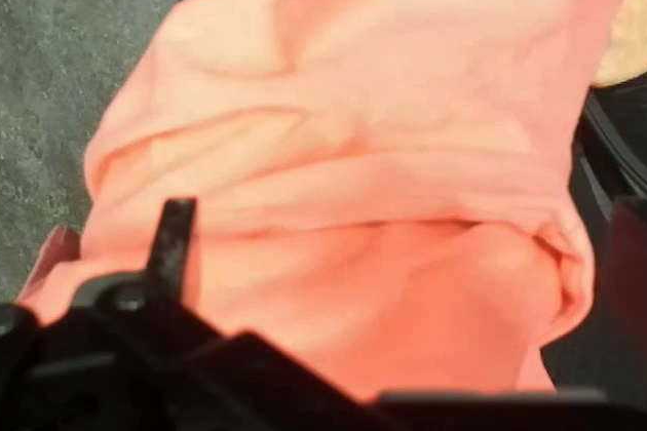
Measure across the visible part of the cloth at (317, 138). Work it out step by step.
Physical span ≈ 14.6 cm
Edge pixels: (106, 113), (569, 168)
Span in the image = sqrt((569 - 106)^2 + (168 - 113)^2) = 466 px
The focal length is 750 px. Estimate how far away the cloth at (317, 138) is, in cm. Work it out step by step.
Distance from the camera = focal length * physical span / span in the image = 750 * 14.6 / 466 = 23.5 cm
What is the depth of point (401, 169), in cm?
20.8
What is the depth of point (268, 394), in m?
0.088
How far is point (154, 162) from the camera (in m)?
0.219
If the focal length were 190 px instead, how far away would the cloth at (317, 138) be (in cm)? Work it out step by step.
Distance from the camera = focal length * physical span / span in the image = 190 * 14.6 / 466 = 6.0 cm
